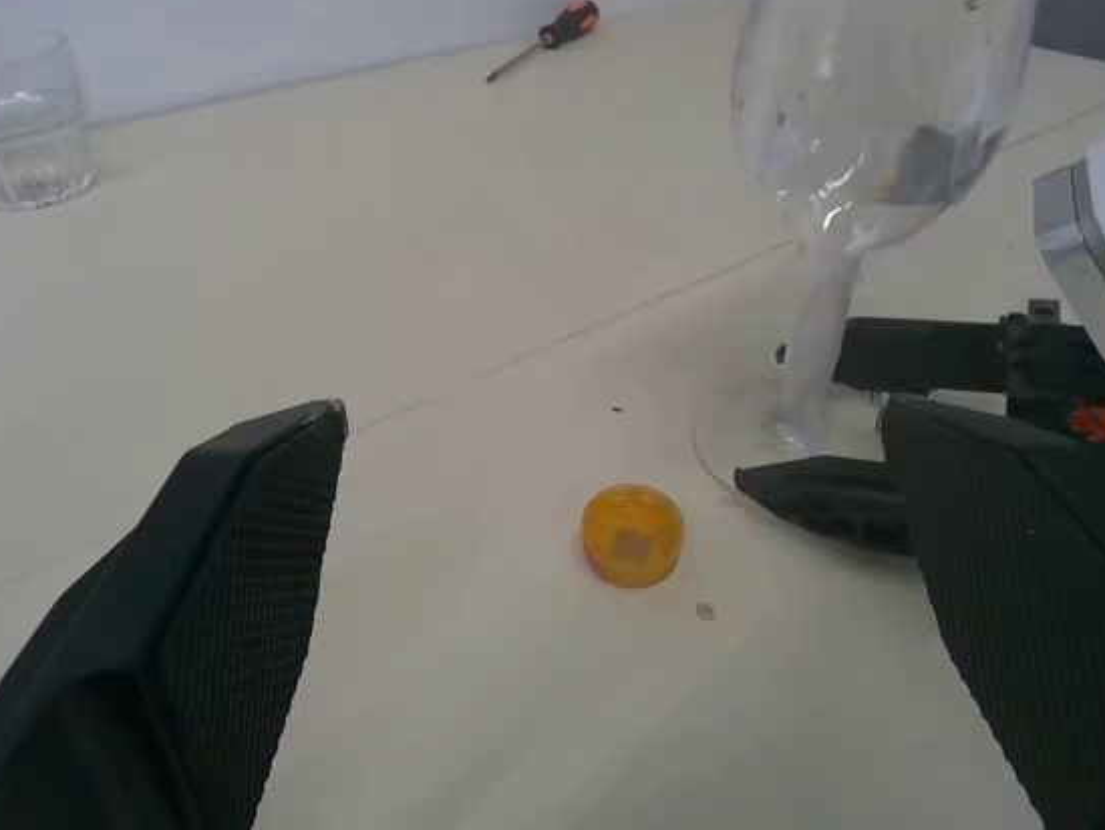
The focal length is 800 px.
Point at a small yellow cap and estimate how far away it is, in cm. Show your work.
Position in the image: (635, 526)
Endpoints: (633, 484), (633, 587)
Size in pixels = 587 - 484 = 103 px
True size ~ 2.9 cm
Distance from the camera = focal length * true size / size in pixels = 800 * 2.9 / 103 = 22.5 cm
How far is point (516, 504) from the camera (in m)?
0.244
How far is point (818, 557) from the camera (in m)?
0.225
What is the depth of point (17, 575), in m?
0.223
